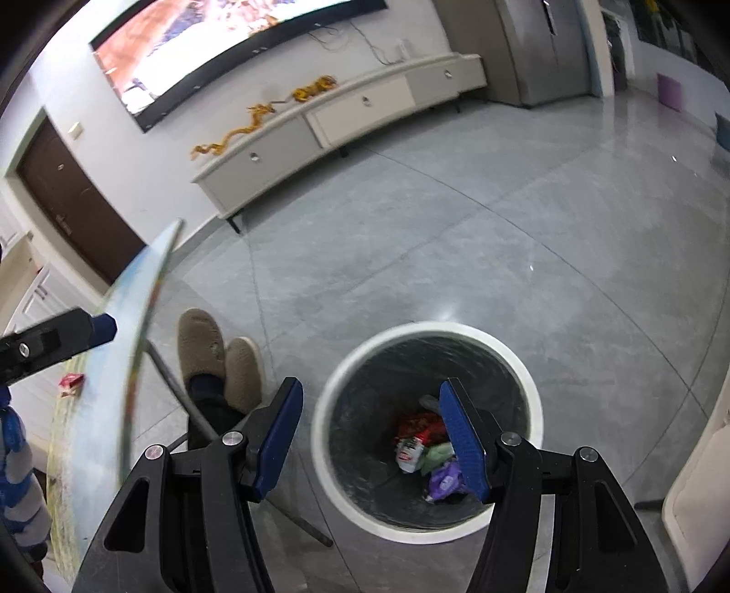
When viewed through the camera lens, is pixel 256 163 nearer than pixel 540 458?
No

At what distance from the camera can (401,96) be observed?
119.0 cm

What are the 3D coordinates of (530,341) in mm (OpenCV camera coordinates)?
(329, 62, 512)

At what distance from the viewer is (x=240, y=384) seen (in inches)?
22.19

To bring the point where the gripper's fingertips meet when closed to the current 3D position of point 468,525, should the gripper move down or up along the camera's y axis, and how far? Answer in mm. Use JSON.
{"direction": "down", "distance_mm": 146}

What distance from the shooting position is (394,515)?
237 mm

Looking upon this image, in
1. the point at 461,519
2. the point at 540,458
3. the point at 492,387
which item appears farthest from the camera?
the point at 492,387

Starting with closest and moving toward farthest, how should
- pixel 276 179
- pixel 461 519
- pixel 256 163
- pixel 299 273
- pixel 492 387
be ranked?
pixel 461 519 < pixel 492 387 < pixel 299 273 < pixel 256 163 < pixel 276 179

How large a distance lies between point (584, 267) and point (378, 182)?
86.4 centimetres

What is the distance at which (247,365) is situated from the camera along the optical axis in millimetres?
583

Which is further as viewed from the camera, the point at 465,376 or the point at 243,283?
the point at 243,283

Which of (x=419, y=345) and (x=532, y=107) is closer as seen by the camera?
(x=419, y=345)

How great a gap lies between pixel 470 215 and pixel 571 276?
36.5 cm

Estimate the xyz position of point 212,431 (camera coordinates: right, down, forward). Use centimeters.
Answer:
(-23.6, 17.9, 34.5)

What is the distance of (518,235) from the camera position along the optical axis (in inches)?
26.83

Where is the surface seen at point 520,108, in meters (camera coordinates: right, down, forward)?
(0.910, -1.230, 1.198)

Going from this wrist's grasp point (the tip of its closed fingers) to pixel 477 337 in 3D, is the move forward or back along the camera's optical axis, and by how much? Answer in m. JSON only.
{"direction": "forward", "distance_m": 0.161}

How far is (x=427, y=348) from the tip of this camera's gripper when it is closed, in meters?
0.22

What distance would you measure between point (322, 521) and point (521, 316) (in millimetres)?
601

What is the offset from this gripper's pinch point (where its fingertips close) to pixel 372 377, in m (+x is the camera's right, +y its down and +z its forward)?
(0.002, 0.047, 0.222)

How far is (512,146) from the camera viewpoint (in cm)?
96.3

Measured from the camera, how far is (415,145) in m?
1.22

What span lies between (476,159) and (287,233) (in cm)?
85.0

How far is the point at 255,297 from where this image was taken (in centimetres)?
94.6

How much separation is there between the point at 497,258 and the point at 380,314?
1.100 ft

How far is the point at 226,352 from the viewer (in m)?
0.62

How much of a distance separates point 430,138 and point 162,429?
5.793 ft
